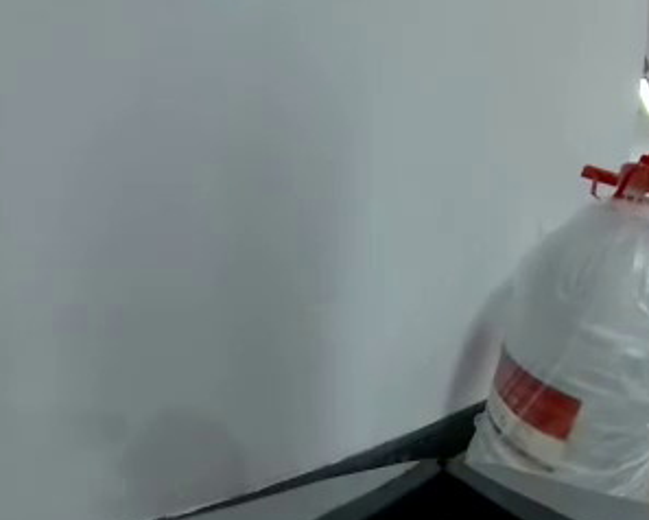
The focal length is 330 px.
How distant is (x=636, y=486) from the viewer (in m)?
0.208

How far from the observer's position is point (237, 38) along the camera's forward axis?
0.233 meters

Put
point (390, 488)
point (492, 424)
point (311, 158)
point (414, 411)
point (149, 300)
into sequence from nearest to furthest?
point (390, 488), point (149, 300), point (311, 158), point (492, 424), point (414, 411)

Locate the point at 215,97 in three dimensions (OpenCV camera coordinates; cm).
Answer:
(-8.2, -11.5, 23.9)

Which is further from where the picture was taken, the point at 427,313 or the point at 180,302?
the point at 427,313

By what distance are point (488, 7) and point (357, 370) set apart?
45.6 cm

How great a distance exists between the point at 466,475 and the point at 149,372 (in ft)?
0.828

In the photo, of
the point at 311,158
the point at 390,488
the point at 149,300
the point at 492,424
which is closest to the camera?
the point at 390,488

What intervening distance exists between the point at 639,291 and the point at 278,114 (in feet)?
1.148

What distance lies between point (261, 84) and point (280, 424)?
30.3 centimetres

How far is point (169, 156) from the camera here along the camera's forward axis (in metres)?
0.235

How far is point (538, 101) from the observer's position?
0.396m

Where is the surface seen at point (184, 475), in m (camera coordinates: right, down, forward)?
(-0.143, 0.192, 0.280)

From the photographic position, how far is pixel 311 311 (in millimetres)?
312

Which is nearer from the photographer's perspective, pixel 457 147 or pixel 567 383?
pixel 567 383

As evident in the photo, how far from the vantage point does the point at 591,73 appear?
45.2 centimetres

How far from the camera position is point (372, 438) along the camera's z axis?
1.275 feet

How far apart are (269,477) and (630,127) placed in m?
1.059

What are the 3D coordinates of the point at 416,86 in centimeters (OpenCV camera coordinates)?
(8.1, -17.6, 30.7)

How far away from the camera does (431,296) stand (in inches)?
15.02

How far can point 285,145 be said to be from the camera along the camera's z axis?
269mm

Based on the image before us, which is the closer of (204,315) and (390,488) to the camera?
(390,488)

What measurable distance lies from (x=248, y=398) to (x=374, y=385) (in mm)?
149
